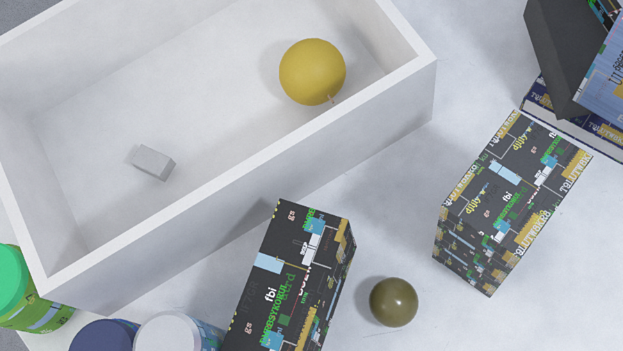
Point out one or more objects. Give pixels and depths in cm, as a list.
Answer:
- block (153, 163): 63.1 cm
- ball (393, 302): 52.6 cm
- box (505, 201): 42.3 cm

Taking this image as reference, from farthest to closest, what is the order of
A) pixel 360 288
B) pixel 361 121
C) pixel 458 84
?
pixel 458 84 → pixel 360 288 → pixel 361 121

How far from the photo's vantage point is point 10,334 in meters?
1.563

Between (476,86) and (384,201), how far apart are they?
156mm

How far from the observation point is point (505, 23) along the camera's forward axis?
65.4 centimetres

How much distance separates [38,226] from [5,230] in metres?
0.142

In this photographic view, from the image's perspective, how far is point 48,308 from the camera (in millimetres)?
563

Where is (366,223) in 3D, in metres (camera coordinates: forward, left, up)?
(0.600, -0.053, -0.047)

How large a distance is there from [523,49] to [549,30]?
84 mm

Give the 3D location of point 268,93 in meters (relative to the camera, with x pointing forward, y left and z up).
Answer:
(0.662, 0.047, 0.088)

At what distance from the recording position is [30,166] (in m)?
0.607

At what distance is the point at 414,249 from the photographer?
22.99 inches

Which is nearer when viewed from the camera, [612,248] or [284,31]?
[612,248]

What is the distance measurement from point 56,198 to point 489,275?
428 millimetres

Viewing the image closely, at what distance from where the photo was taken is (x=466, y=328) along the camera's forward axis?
553mm

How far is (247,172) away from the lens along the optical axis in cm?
50.5

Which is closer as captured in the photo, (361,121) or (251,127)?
(361,121)

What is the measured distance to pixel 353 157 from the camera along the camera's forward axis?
1.964ft
